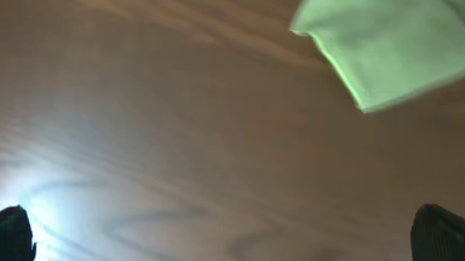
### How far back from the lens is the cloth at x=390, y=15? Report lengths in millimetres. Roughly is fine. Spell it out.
Four hundred six millimetres

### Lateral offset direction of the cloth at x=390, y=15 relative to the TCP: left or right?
Right

